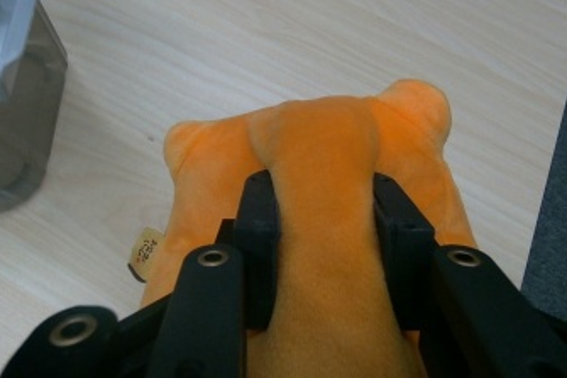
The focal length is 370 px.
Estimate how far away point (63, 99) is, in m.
0.243
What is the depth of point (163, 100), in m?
0.249
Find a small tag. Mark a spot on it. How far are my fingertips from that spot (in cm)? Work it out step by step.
Where the fingertips would meet: at (314, 195), depth ≈ 11.2 cm
Small tag: at (137, 265), depth ≈ 20.8 cm
Forward = object depth - fingertip depth = 20.8 - 11.2 = 9.6 cm
Right of the fingertips ≈ -9.2 cm
Down from the fingertips ≈ 4.5 cm
Straight-line distance = √(forward² + right² + down²) = √(9.6² + (-9.2)² + 4.5²) = 14.0 cm
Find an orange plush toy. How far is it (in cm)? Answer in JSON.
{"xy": [324, 141], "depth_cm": 12.0}
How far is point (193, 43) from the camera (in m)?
0.269
